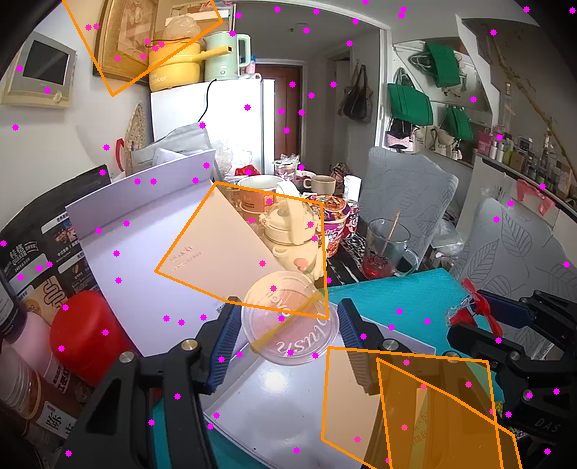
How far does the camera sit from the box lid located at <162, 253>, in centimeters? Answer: 23.6
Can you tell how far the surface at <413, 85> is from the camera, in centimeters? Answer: 133.8
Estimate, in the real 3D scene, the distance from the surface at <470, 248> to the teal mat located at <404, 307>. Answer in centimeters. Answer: 29.7
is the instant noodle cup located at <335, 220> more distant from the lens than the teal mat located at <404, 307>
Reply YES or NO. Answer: YES
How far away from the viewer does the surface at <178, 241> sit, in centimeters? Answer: 25.3
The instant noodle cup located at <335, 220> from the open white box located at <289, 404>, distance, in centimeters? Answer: 33.1
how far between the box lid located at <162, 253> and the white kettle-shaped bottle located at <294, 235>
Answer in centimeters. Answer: 17.6
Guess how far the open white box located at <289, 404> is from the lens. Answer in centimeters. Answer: 22.2
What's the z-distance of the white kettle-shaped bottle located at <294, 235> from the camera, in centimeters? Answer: 30.6
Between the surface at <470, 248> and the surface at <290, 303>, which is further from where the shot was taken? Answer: surface at <470, 248>
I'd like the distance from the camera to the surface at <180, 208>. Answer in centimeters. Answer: 27.6
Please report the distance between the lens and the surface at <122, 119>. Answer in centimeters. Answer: 51.7
